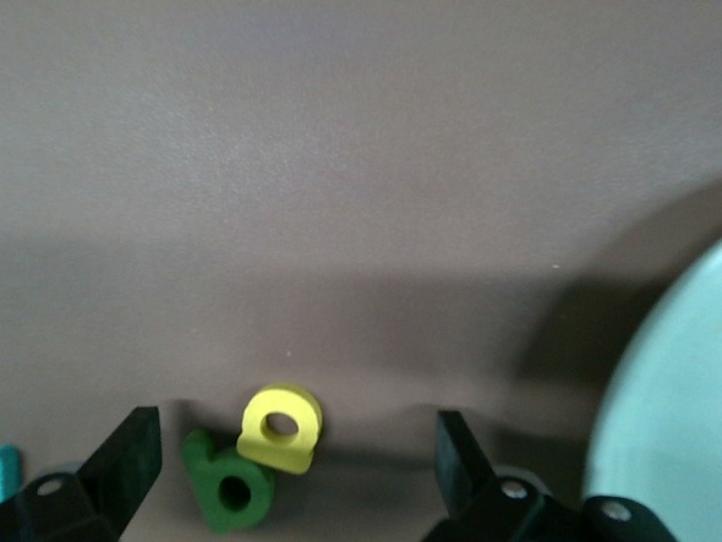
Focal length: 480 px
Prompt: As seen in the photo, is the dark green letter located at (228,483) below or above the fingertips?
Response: below

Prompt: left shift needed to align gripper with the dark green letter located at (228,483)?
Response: yes

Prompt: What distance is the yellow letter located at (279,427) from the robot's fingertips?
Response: around 1.4 cm

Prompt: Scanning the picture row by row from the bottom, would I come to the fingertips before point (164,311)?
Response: yes

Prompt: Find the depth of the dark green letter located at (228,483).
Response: around 15.1 cm

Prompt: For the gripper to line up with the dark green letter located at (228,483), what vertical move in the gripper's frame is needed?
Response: down 1.4 cm

